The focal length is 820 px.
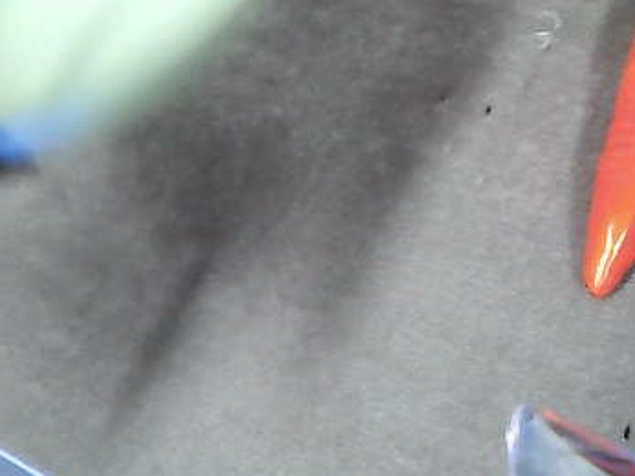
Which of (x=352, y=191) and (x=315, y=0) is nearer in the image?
(x=352, y=191)

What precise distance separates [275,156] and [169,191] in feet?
0.20

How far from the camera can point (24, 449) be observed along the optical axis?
15.42 inches

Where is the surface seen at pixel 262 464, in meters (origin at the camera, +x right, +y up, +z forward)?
(-0.024, -0.100, 0.362)

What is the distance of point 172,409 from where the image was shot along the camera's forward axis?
383 millimetres

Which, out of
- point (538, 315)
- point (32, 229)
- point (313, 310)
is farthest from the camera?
point (32, 229)

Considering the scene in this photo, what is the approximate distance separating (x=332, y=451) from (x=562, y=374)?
10.1 centimetres

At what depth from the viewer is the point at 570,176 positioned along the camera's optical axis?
39.1cm

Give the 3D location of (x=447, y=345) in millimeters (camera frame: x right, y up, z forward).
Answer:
(57, -47, 367)

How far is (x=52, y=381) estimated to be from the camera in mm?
405

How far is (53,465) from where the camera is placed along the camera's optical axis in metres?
0.38

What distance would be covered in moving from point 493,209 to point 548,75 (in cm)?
7.6

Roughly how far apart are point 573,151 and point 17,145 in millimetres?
251

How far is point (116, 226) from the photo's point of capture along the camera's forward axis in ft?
1.44

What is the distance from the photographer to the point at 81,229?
1.451 feet

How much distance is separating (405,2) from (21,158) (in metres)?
0.25

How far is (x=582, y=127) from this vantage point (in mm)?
401

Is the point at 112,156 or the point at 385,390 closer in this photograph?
the point at 385,390

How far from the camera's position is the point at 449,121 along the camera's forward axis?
419mm

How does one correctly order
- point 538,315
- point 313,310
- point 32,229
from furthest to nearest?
point 32,229 > point 313,310 > point 538,315

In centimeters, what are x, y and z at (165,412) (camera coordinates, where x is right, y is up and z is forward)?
(-7.2, -8.3, 38.3)
